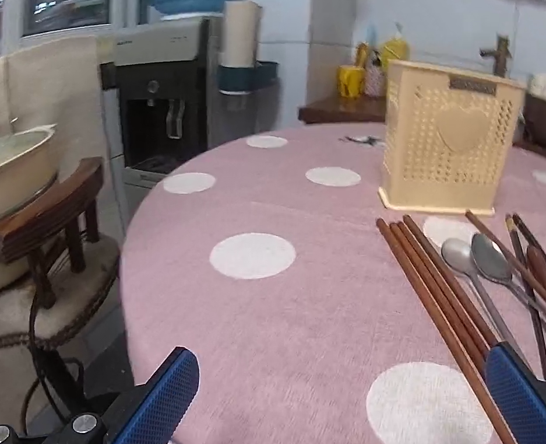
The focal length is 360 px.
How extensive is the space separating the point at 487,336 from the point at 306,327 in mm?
119

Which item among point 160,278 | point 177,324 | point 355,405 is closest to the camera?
point 355,405

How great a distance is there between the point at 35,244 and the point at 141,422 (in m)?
0.372

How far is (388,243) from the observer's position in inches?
11.76

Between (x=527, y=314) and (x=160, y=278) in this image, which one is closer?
(x=527, y=314)

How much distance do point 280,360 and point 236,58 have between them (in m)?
0.762

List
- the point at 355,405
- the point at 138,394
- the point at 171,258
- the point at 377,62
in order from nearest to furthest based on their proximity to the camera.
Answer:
the point at 138,394 < the point at 355,405 < the point at 171,258 < the point at 377,62

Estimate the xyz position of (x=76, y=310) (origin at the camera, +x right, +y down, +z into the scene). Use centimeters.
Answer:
(-27.3, 11.2, 42.3)

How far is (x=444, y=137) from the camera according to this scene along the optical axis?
314 millimetres

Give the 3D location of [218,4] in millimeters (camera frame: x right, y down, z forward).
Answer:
(-172, -576, 827)

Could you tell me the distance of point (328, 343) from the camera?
0.204m

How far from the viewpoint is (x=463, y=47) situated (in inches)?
40.03

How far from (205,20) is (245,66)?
0.153 m

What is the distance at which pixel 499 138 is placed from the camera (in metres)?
0.306

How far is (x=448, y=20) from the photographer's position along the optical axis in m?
1.000

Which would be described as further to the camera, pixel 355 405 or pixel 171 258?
pixel 171 258

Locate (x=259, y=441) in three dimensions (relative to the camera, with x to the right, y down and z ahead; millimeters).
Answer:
(-11, 104, 149)

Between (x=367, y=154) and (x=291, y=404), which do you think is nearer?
(x=291, y=404)

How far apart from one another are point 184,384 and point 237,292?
15.1 cm

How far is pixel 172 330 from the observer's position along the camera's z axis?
0.220 m

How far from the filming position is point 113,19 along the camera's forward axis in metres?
0.872

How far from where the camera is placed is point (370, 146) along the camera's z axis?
0.576 m

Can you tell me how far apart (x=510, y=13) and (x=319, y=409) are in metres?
1.334
